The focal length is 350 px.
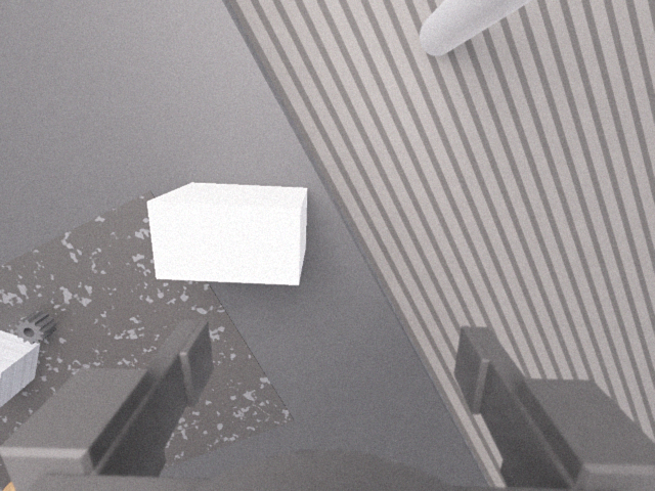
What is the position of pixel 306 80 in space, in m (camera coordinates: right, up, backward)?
(-0.053, 0.415, -0.888)

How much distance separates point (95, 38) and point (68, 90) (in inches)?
1.75

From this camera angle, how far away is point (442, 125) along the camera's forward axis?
0.921m

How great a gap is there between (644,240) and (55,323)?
53.47 inches

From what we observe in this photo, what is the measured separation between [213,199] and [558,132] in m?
1.008

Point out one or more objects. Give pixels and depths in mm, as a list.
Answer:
- gear (35, 327): 311 mm
- block (229, 233): 220 mm

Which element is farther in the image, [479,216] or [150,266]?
[479,216]

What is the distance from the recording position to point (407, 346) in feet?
1.103

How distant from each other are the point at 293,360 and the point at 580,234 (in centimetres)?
102.5

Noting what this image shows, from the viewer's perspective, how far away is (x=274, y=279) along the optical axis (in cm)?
23.0

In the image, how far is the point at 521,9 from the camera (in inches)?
32.98

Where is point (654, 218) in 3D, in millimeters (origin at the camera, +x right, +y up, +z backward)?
(923, 77, -999)

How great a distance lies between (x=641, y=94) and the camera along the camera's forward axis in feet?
2.940

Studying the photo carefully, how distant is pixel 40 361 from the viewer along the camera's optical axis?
0.342 meters

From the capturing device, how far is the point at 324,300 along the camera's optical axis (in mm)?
321

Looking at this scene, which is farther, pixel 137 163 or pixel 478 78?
pixel 478 78

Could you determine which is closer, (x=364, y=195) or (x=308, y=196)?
(x=308, y=196)

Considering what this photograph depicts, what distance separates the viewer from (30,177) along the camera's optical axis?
0.939ft
